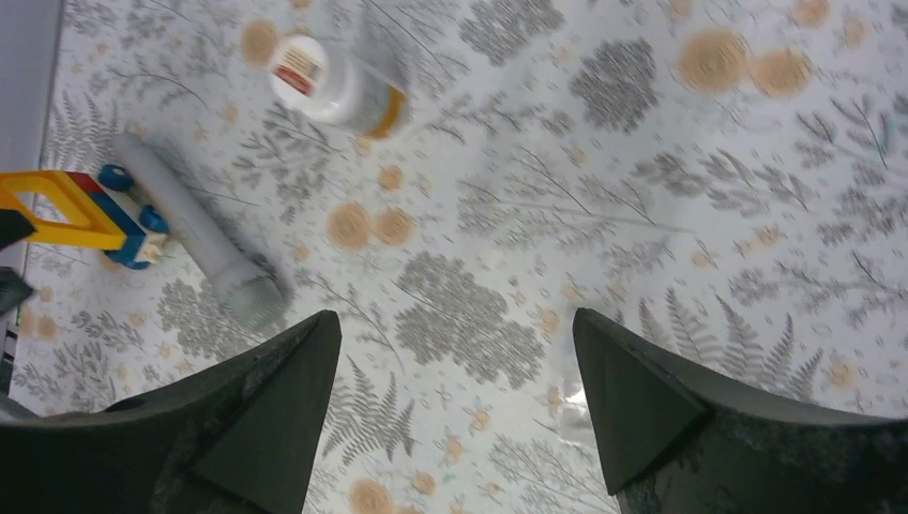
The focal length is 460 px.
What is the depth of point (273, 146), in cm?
40.4
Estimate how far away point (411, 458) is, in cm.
38.5
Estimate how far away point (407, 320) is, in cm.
37.7
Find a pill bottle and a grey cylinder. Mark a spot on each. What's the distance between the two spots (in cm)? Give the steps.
Pill bottle: at (329, 86), depth ≈ 27.0 cm
Grey cylinder: at (247, 291), depth ≈ 37.3 cm
Offset across the image ≈ 15.8 cm
Depth offset = 37.3 - 27.0 = 10.3 cm
Straight-line distance = √(offset across the image² + depth offset²) = √(15.8² + 10.3²) = 18.9 cm
